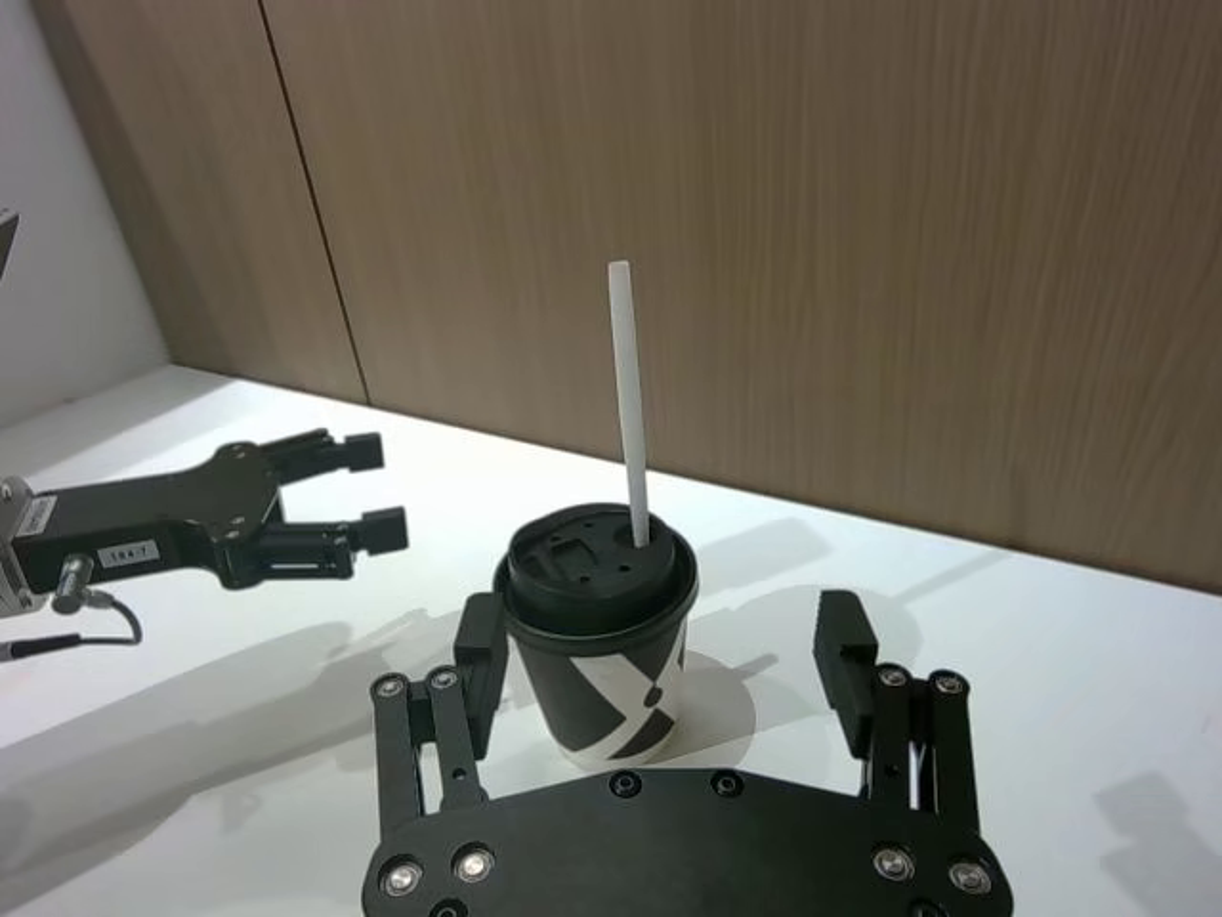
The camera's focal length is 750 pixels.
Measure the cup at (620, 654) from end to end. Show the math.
Real size: about 12.0 cm
Endpoints: (573, 506), (652, 754)
Size in pixels = sqrt((652 - 573)^2 + (754 - 506)^2) = 260 px
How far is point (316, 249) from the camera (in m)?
0.678
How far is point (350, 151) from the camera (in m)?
0.596
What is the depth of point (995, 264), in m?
0.385
